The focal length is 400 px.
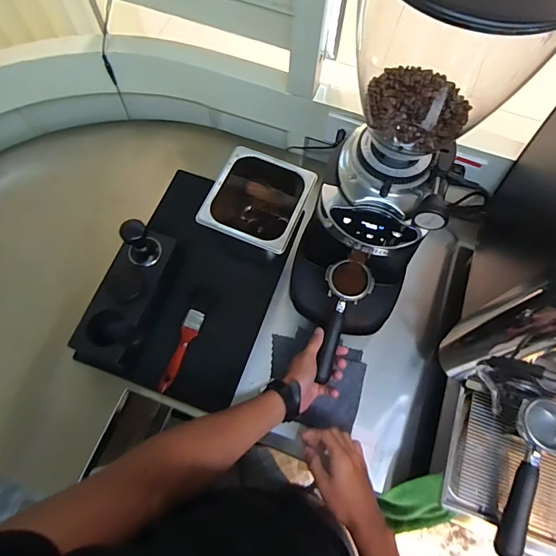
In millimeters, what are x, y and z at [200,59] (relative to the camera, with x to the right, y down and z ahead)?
(-174, -490, 896)

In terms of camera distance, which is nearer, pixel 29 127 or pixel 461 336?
pixel 461 336

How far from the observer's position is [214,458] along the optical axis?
1.654 feet

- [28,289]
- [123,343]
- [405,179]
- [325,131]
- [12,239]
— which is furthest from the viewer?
[28,289]

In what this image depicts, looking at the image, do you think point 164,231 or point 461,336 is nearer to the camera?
point 461,336

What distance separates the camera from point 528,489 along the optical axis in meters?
0.538

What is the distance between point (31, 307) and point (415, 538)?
1.488 meters

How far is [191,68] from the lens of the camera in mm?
903

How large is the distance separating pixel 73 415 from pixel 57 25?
172.4 cm

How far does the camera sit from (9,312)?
123.3cm

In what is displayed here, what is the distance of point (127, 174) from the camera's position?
46.80 inches

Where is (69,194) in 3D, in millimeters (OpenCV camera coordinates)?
(-613, -245, 1174)

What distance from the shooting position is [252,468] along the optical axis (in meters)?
1.320

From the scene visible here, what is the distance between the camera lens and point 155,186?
1.223m

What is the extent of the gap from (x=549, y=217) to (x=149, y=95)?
859 mm

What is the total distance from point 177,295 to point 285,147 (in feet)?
1.432

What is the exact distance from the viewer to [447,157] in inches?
21.11

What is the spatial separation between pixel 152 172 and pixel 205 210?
1.948 feet

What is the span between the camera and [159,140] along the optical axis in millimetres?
1074

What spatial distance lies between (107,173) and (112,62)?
41.2cm

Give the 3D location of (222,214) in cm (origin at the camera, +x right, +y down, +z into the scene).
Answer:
(-10.6, -12.1, 76.2)

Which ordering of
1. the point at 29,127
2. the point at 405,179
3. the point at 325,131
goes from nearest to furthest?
the point at 405,179 → the point at 325,131 → the point at 29,127

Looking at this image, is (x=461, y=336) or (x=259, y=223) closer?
(x=461, y=336)
